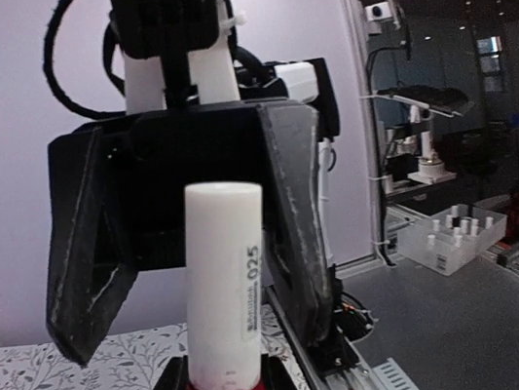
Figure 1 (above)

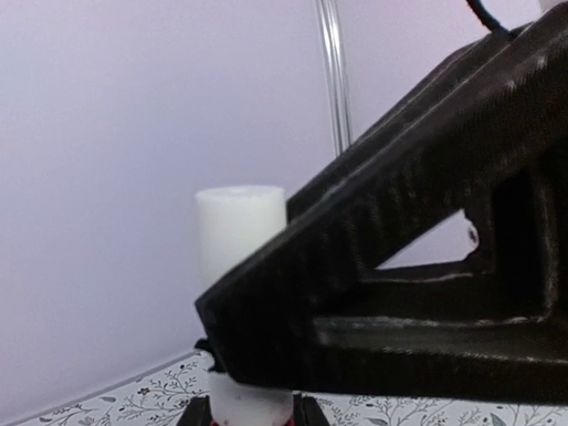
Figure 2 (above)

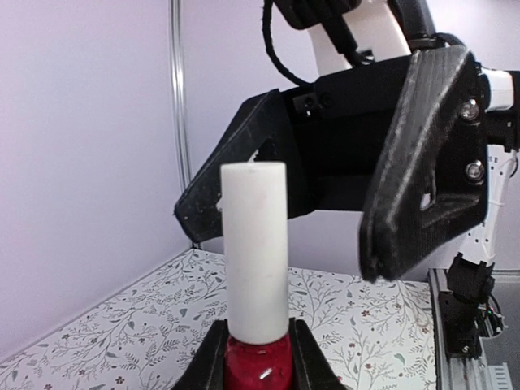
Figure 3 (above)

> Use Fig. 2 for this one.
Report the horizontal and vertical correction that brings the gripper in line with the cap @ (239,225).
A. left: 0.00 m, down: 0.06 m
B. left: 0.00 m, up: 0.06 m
B.
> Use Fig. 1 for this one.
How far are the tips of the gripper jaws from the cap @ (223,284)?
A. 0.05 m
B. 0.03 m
A.
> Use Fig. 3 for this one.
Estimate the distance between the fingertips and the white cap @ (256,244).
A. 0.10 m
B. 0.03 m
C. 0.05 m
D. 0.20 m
C.
